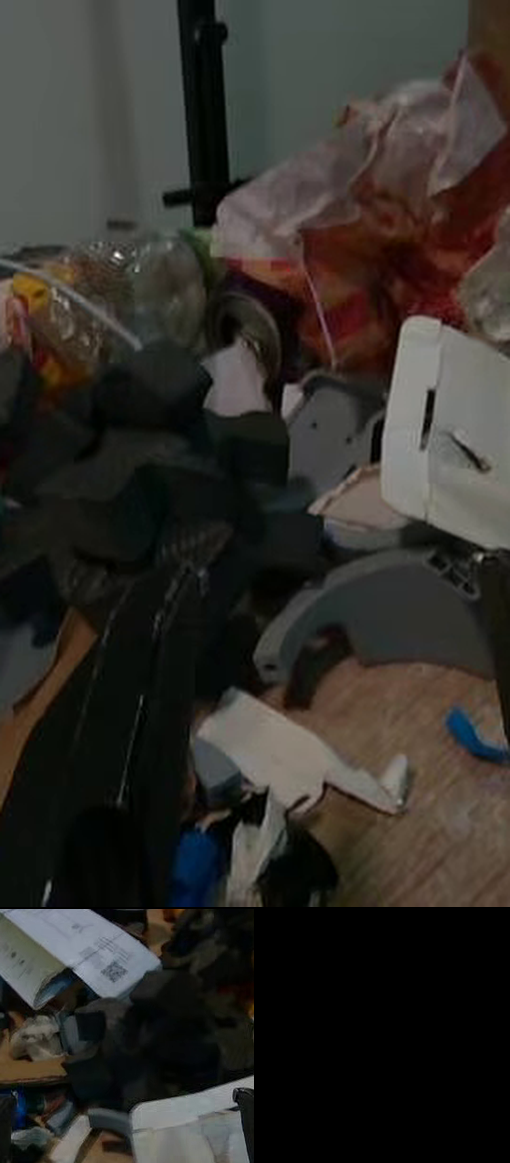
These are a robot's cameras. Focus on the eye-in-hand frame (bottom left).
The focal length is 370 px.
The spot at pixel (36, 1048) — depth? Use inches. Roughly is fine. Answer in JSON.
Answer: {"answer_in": 11}
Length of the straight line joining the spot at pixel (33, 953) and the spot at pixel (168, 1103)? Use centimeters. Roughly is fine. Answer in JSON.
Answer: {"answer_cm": 22}
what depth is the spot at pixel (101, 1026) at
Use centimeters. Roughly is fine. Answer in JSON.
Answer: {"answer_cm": 24}
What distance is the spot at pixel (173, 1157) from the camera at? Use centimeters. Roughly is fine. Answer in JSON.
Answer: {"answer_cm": 15}
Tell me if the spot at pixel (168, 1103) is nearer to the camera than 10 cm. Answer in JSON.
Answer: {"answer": false}
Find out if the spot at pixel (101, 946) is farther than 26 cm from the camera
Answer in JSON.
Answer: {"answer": true}
